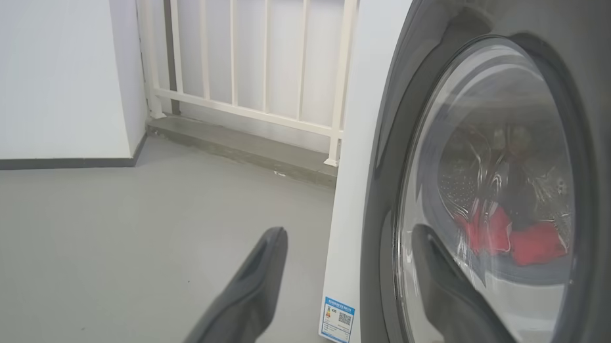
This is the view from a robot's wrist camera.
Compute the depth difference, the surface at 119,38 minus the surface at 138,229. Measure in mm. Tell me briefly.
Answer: By about 238 mm.
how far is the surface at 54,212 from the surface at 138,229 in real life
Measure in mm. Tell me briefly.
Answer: Looks like 313 mm.
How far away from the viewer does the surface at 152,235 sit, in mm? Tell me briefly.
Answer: About 1032 mm from the camera.
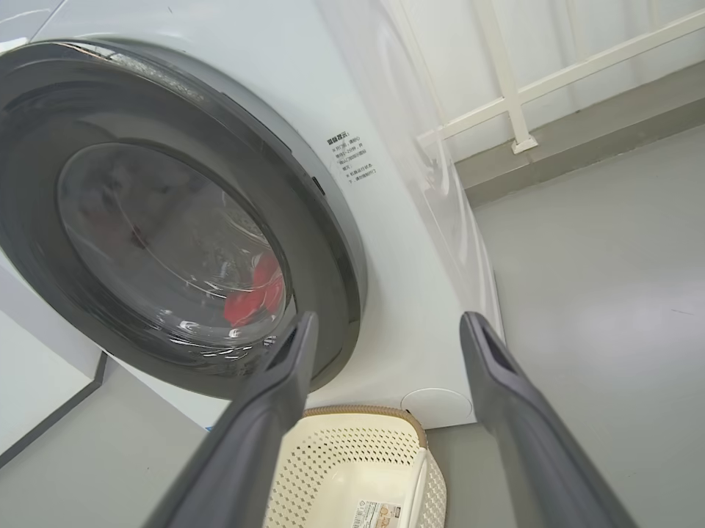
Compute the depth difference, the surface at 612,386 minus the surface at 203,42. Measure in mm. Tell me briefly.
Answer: By about 198 mm.
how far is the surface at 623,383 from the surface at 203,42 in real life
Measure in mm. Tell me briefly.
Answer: Looks like 659 mm.
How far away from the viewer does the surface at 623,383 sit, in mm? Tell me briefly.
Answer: About 491 mm from the camera.
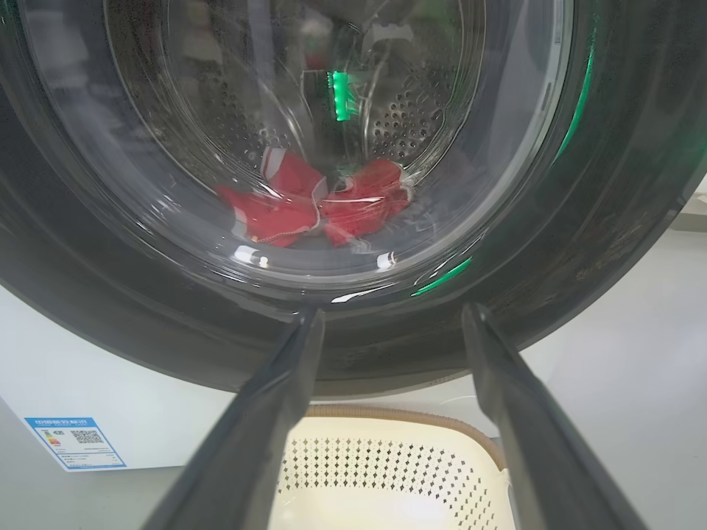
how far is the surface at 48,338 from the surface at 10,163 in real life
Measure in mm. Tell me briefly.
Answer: Looks like 167 mm.
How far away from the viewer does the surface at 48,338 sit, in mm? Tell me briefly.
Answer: About 317 mm from the camera.
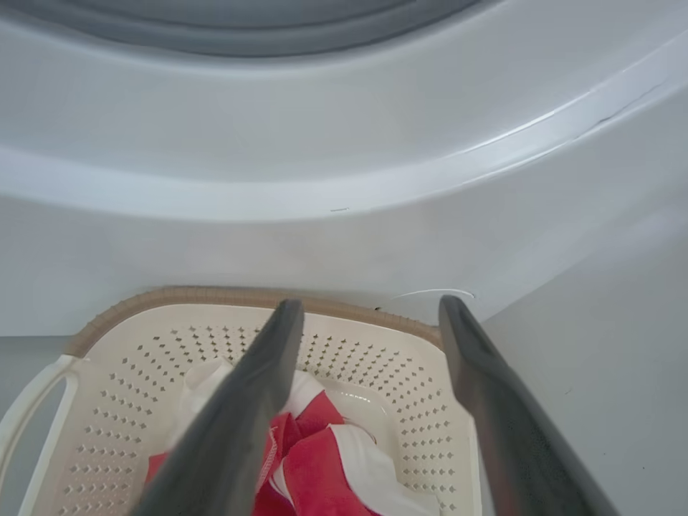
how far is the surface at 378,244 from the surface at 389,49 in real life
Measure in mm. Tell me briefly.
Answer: Looks like 124 mm.
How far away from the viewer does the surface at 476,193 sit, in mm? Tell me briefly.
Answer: About 194 mm from the camera.
